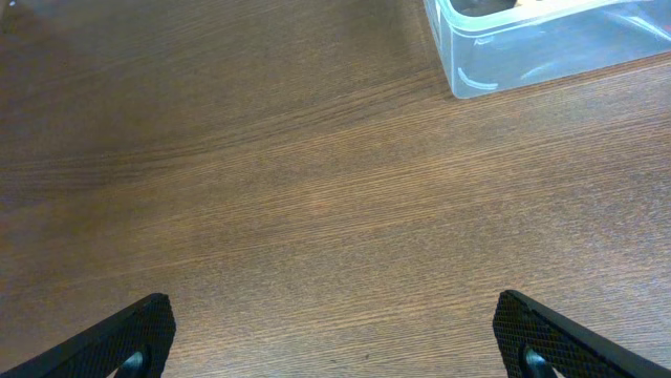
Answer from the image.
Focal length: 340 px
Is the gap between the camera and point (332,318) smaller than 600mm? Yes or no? yes
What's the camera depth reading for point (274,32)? about 378mm
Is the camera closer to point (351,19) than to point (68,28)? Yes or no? yes
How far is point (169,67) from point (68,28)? about 228mm
